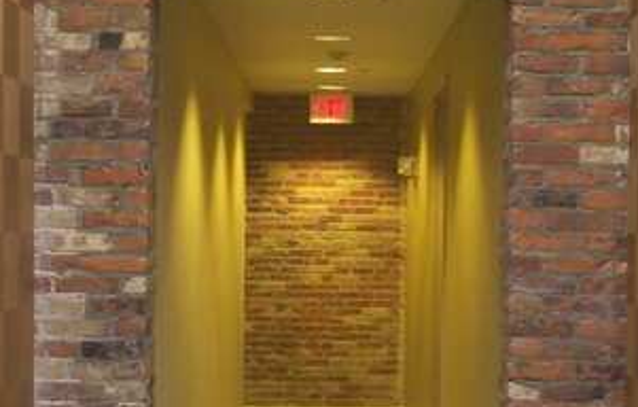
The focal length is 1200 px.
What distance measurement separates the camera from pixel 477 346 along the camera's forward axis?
5.29 metres

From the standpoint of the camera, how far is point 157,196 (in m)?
4.53

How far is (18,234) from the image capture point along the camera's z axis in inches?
149

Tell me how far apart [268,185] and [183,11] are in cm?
504

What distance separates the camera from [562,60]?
403 centimetres

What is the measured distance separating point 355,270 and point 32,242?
6589 millimetres

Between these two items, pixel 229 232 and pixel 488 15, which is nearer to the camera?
pixel 488 15

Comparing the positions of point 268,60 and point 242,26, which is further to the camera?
point 268,60

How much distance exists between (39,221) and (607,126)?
1.92m

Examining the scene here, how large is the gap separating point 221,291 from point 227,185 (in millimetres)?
928

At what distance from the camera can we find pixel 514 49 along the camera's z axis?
404 cm

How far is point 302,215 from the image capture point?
1041 cm

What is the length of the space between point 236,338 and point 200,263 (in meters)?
2.39

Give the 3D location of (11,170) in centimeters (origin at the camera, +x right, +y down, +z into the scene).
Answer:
(-95, -10, 371)

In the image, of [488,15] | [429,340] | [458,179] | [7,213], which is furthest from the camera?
[429,340]

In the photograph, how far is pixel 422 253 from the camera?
8.38 m

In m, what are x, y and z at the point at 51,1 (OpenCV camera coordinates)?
(-0.88, -0.66, 4.01)

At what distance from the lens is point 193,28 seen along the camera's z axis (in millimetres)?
5853

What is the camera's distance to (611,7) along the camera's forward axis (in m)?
4.01

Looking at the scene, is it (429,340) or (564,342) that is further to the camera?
(429,340)

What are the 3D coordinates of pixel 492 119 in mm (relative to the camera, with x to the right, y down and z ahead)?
(728, -349, 5034)

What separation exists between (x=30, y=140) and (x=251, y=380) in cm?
660

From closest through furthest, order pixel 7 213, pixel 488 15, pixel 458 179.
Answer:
pixel 7 213, pixel 488 15, pixel 458 179
